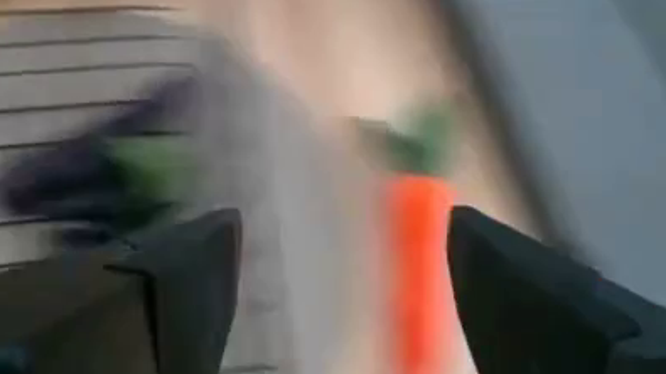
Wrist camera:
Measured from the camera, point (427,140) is 0.464 m away.
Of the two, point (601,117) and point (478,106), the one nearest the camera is point (478,106).
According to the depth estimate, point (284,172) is 0.421 m from the camera.
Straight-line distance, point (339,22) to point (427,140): 0.129 m.
